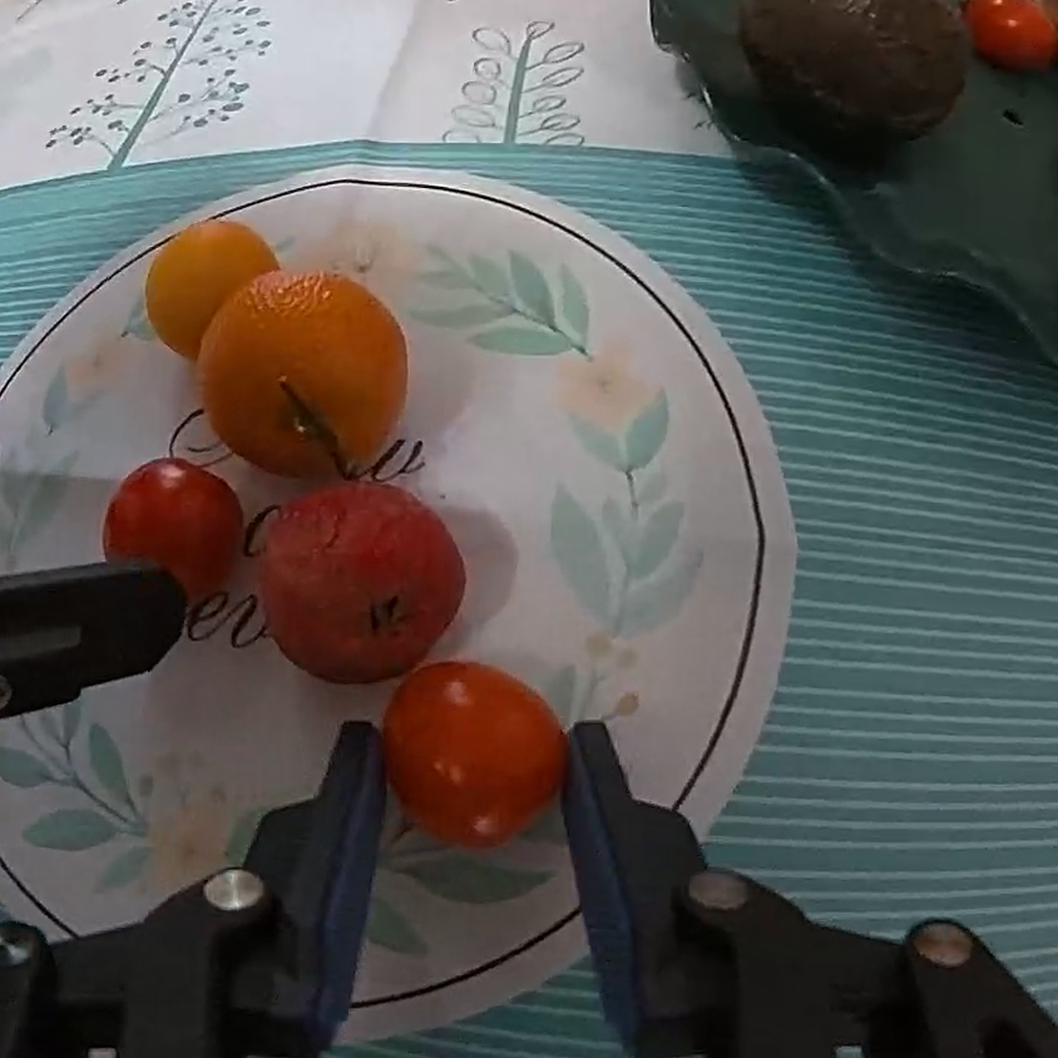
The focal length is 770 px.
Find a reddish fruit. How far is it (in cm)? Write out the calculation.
Location: (364, 599)
Opposite edges: (258, 602), (462, 561)
Size in pixels = √((462 − 258)² + (602 − 561)²) = 208 px
Physical size ≈ 3.4 cm
Depth = focal length × physical size ÷ size in pixels = 770 × 3.4 ÷ 208 = 12.6 cm
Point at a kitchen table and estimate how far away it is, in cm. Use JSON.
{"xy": [1032, 586], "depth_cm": 12.9}
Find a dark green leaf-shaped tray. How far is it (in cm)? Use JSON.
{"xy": [947, 209], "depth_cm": 16.0}
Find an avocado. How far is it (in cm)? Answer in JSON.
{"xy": [851, 39], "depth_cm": 13.0}
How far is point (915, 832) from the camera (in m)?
0.12
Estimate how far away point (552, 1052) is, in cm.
11.1
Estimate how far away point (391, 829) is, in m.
0.13
